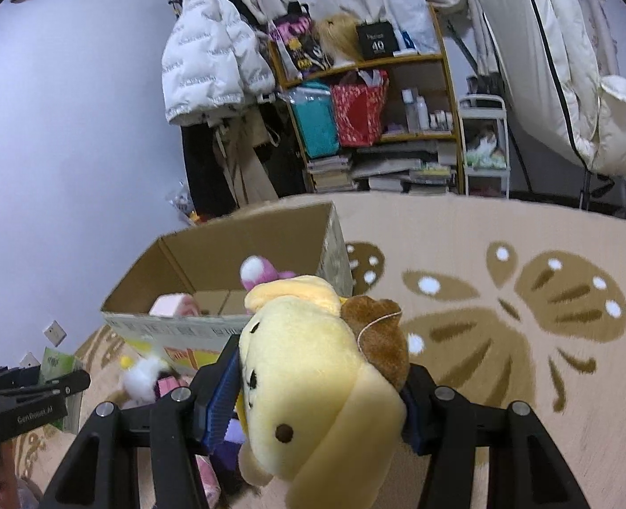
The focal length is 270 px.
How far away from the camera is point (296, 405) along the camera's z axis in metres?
0.069

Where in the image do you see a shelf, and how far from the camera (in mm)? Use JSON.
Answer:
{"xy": [412, 61], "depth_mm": 805}

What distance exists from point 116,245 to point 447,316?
4.204 feet

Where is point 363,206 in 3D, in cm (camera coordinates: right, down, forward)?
(9.6, -9.2, 51.0)

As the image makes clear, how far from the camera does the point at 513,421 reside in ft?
0.168

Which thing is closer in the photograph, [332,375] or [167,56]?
[332,375]

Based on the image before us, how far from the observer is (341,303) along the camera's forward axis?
11.4 cm

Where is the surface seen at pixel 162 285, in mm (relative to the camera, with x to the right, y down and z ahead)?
(-202, 39, 327)

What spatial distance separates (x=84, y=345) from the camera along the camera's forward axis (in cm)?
37.7

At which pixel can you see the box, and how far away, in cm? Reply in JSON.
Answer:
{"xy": [225, 251], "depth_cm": 32.6}

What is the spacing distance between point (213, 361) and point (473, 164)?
105.6 centimetres

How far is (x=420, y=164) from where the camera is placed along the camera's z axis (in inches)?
41.66

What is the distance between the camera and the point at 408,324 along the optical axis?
257 millimetres

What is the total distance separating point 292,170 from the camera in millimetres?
1294

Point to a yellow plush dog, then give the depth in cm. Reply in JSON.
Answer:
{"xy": [314, 402], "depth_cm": 6.9}

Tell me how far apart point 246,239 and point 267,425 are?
25.8cm

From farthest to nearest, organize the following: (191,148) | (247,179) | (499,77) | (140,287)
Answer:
(247,179) → (191,148) → (499,77) → (140,287)

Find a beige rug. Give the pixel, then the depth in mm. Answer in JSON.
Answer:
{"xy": [514, 331], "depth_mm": 207}

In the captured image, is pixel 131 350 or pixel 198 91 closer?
pixel 131 350

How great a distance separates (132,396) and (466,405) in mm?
300

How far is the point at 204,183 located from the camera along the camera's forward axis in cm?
113.1
